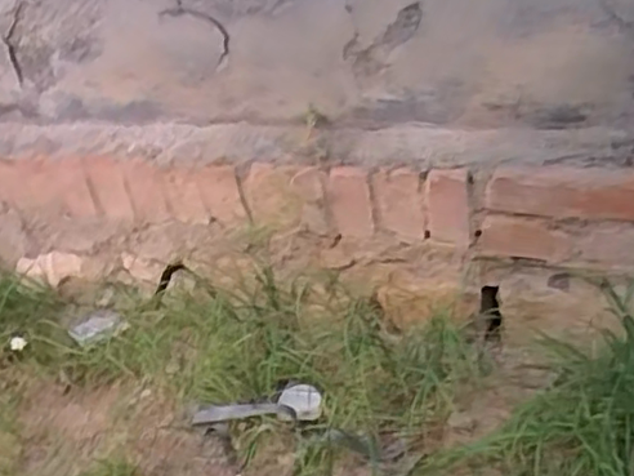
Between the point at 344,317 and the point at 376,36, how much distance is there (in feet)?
1.332

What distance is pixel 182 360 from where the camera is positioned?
1.148 m

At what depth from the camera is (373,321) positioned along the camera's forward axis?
3.713ft

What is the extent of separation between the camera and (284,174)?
1048 millimetres

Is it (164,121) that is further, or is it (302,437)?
(164,121)

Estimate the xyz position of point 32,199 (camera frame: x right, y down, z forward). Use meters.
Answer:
(-0.444, -0.061, 1.276)

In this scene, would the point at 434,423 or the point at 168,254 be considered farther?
the point at 168,254

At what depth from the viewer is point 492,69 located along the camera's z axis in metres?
0.905

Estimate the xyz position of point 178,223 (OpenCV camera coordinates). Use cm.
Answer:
(-20.4, -2.1, 119.3)

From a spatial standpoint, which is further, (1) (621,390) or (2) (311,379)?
(2) (311,379)

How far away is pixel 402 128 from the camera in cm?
101.6

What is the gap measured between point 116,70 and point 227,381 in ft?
1.506

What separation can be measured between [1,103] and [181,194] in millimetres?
338

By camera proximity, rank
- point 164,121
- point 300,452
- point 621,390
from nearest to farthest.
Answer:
1. point 621,390
2. point 300,452
3. point 164,121

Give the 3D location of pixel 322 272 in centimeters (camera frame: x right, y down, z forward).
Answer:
(0.9, 5.0, 115.4)

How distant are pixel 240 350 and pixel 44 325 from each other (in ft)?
1.174

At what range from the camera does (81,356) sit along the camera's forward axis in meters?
1.225

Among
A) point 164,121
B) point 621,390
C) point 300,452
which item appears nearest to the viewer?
point 621,390

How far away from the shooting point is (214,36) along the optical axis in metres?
1.042

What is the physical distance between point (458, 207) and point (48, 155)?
2.058 feet

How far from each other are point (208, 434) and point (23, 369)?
1.120 feet

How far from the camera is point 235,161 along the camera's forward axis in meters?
1.103

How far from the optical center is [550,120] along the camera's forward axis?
0.921 metres
